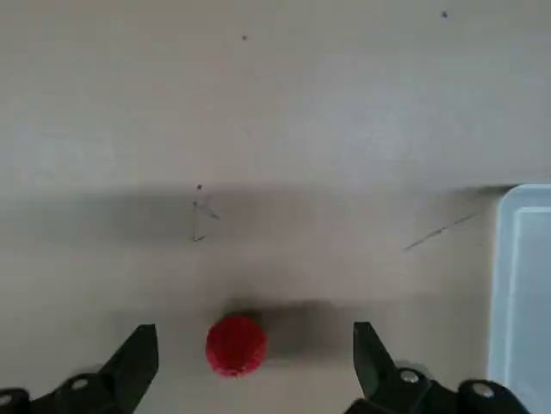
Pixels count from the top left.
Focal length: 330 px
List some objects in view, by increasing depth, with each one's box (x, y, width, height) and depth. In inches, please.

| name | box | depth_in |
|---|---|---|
| red ball | [206, 315, 61, 62] | 6.6 |
| light blue plastic tray | [488, 185, 63, 229] | 7.3 |

